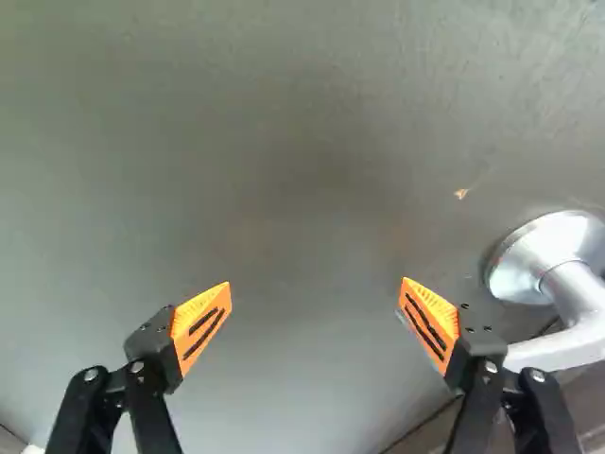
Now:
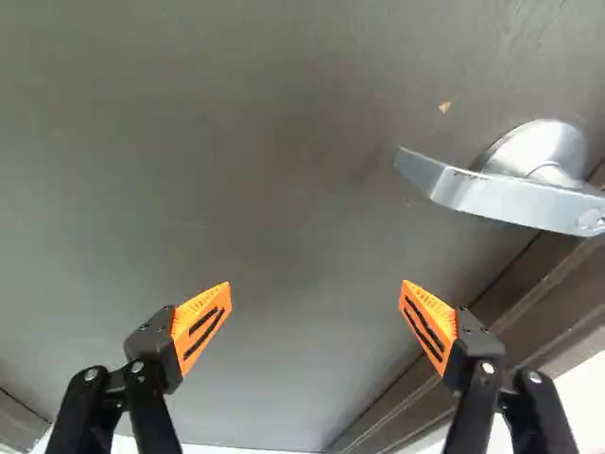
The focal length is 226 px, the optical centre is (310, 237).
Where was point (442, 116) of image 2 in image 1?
[458, 203]
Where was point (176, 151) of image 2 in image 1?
[167, 220]
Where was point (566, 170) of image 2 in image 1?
[591, 267]
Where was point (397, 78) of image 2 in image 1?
[409, 166]
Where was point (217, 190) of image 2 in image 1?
[209, 258]
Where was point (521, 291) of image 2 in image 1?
hidden
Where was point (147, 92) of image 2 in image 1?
[139, 163]
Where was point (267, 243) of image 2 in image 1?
[260, 311]
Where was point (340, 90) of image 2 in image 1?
[346, 173]
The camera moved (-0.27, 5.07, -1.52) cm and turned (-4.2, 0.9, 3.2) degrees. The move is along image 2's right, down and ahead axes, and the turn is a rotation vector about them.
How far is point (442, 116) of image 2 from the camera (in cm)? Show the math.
Same point in image 1: (458, 203)
Lens distortion: small
With the camera's turn undone = (458, 203) rotated by (4.2, -0.9, -3.2) degrees = (453, 178)
Parallax in y = 178 - 116 = 62 px
Pixels from centre = 178 - 237 = -59 px
Depth = (focal length * move down - pixels from centre * move ahead) / parallax = (226 * 5.07 - (-59) * (-1.52)) / 62 = (1145.82 - 89.68) / 62 = 1056.14 / 62 = 17.0 cm
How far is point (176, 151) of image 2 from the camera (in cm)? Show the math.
Same point in image 1: (167, 220)
Lens distortion: small
With the camera's turn undone = (167, 220) rotated by (4.2, -0.9, -3.2) degrees = (160, 211)
Parallax in y = 211 - 151 = 60 px
Pixels from centre = 211 - 237 = -26 px
Depth = (focal length * move down - pixels from centre * move ahead) / parallax = (226 * 5.07 - (-26) * (-1.52)) / 60 = (1145.82 - 39.52) / 60 = 1106.3 / 60 = 18.4 cm
